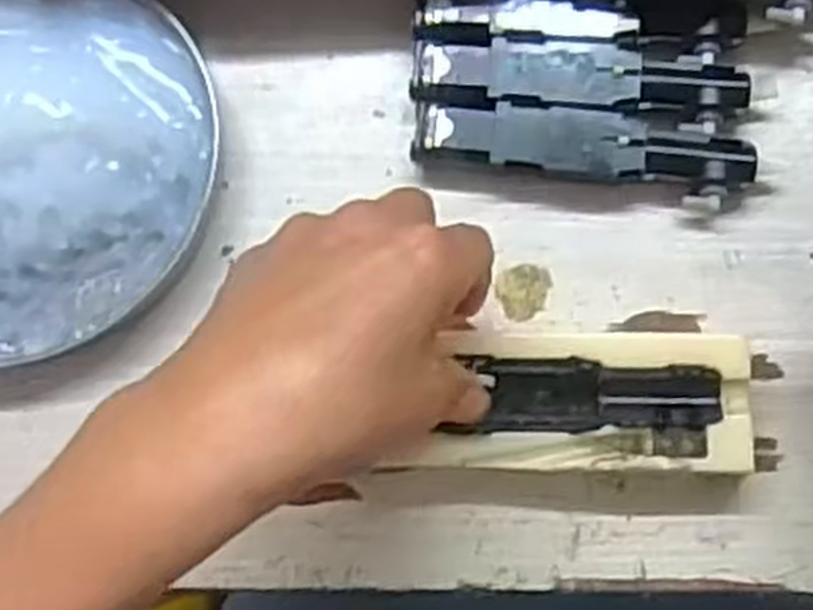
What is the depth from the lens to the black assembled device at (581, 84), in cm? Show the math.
Edges: (411, 67), (752, 89)
Real span across the view ≈ 12.4 cm
Apparent span = sqrt((752 - 411)^2 + (89 - 67)^2) = 342 px
Focal length ≈ 1060 px
Depth = focal length * real span / apparent span = 1060 * 12.4 / 342 = 38.4 cm
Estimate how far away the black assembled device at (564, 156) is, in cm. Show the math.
Edges: (413, 119), (757, 177)
Real span across the view ≈ 12.4 cm
Apparent span = sqrt((757 - 413)^2 + (177 - 119)^2) = 349 px
Depth = focal length * real span / apparent span = 1060 * 12.4 / 349 = 37.7 cm
